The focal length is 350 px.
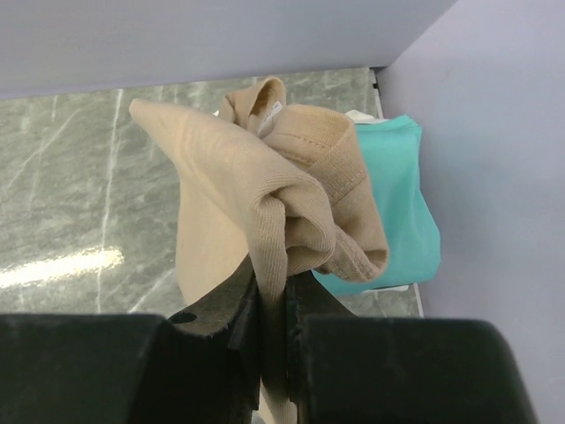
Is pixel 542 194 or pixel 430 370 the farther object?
pixel 542 194

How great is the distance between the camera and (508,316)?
36.5 centimetres

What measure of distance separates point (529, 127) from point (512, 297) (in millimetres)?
172

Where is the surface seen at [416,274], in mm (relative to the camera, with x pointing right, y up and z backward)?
(139, -70, -379)

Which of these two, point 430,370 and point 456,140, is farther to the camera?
point 456,140

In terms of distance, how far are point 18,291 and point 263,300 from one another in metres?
0.391

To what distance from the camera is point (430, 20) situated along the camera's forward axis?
0.393 m

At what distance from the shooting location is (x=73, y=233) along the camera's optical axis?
0.380m

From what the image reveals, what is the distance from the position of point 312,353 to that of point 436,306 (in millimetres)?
507

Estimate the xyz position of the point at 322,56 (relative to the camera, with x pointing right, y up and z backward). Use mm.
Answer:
(42, 192, -434)

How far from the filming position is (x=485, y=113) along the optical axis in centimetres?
35.0

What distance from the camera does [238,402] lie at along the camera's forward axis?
6.8 cm

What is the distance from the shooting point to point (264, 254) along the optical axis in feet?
0.337

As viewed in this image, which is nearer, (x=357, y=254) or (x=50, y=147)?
(x=357, y=254)

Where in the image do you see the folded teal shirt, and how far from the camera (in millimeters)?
(402, 203), 383 millimeters

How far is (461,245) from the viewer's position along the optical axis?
41.5 centimetres

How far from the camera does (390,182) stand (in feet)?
1.277

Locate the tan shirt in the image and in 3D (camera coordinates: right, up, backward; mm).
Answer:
(256, 177), at (-10, 10, -107)

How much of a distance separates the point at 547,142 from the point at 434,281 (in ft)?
0.787
